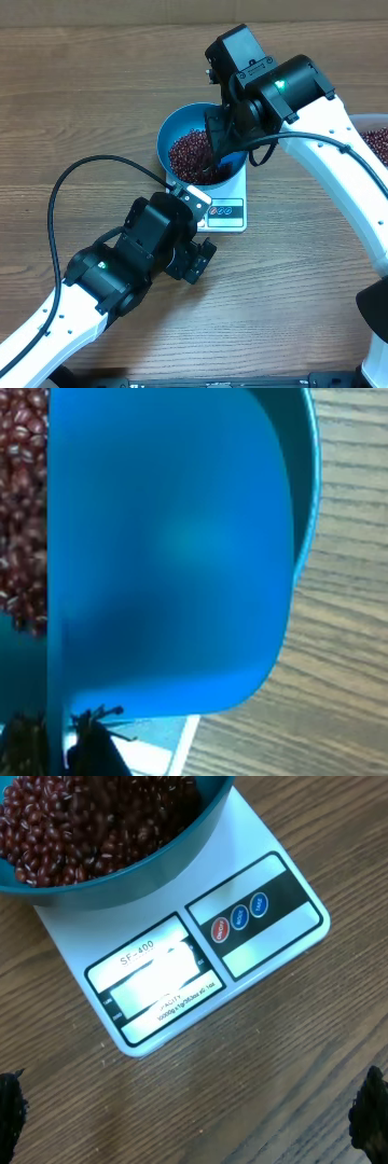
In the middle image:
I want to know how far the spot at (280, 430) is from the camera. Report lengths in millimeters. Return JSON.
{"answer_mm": 187}

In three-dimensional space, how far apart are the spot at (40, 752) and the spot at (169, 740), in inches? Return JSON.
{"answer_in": 8.4}

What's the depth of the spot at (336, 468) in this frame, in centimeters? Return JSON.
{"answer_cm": 28.2}

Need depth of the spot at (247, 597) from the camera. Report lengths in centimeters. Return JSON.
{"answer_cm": 9.9}

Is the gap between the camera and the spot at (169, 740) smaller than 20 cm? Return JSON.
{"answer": false}

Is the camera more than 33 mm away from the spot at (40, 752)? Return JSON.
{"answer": true}

